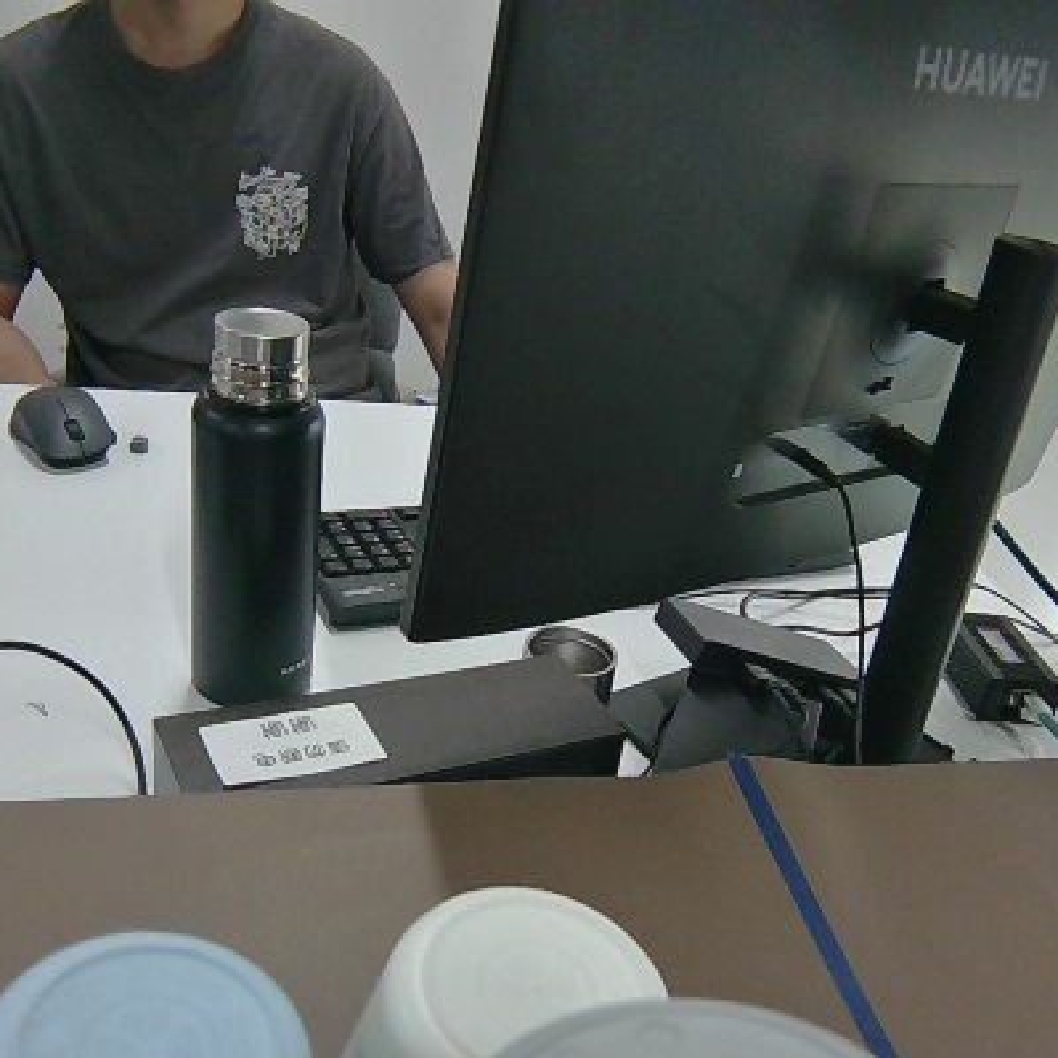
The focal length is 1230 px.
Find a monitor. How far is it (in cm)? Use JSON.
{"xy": [722, 186], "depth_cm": 51.1}
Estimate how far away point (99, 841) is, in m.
0.472
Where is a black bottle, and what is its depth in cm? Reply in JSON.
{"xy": [258, 438], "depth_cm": 63.9}
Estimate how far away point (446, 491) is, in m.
0.523
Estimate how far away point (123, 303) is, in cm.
136.1
